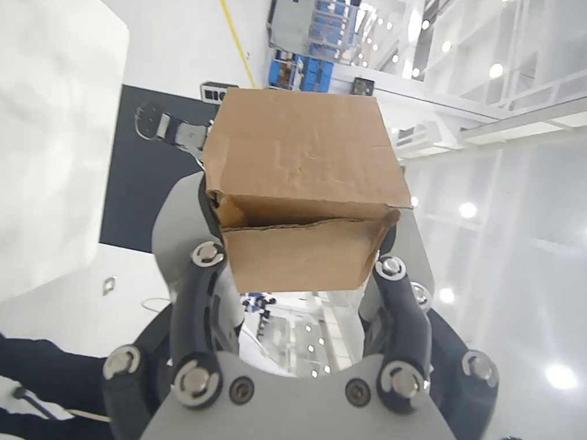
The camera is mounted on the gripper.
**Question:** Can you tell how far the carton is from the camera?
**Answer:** Around 10.5 cm.

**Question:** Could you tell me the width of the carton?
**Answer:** About 7.3 cm.

